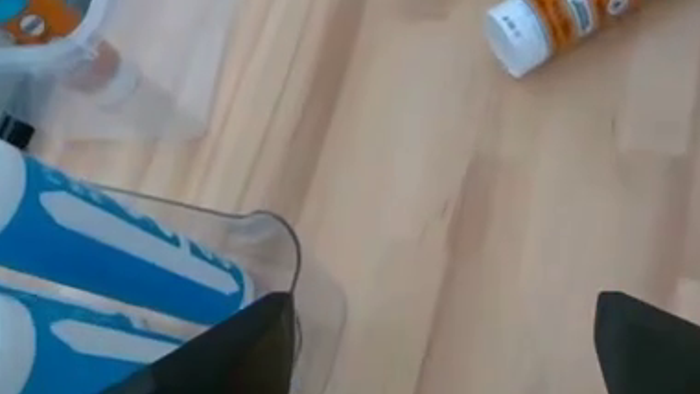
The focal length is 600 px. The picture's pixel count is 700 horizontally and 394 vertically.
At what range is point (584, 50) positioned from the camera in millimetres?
412

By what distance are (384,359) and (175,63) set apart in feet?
0.90

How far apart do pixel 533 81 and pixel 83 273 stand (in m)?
0.31

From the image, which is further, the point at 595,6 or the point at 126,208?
the point at 595,6

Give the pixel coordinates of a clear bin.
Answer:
(269, 242)

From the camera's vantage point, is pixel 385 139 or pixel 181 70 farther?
pixel 181 70

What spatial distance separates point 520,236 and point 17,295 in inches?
10.93

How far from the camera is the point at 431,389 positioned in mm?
361

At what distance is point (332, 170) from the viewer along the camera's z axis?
439 millimetres

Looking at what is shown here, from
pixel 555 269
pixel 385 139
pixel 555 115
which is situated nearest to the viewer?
pixel 555 269

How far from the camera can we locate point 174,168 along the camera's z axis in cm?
48.4

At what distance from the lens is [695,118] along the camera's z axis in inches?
14.59

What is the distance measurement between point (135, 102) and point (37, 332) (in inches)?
10.27

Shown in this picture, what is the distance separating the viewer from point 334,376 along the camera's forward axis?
383 millimetres

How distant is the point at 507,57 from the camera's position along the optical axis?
397mm

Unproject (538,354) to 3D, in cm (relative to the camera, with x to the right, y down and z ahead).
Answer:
(11.4, 9.5, 34.9)

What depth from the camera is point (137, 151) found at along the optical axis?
0.50 metres

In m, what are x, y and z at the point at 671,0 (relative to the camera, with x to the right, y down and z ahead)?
(0.226, -0.138, 0.405)
